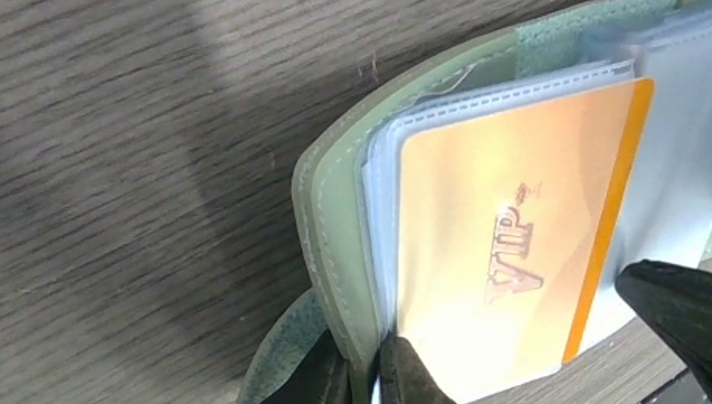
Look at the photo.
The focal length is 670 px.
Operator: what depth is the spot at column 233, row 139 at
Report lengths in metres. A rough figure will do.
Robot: I'd estimate 0.11 m.
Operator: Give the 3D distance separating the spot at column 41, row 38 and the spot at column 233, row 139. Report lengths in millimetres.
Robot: About 33 mm.
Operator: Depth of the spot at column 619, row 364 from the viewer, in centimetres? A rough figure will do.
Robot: Maybe 24 cm.
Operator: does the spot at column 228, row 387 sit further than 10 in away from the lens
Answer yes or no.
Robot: no
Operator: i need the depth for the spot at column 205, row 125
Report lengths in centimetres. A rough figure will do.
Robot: I'd say 11 cm.
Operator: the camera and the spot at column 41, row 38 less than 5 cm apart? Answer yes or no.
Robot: no
